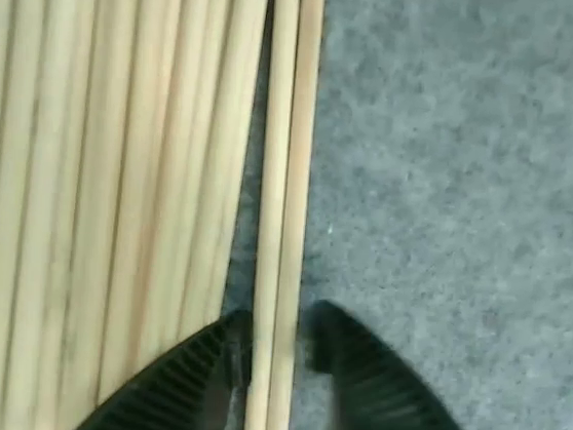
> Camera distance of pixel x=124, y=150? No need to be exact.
102 mm
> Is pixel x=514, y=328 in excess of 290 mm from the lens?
No
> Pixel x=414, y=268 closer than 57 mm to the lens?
No
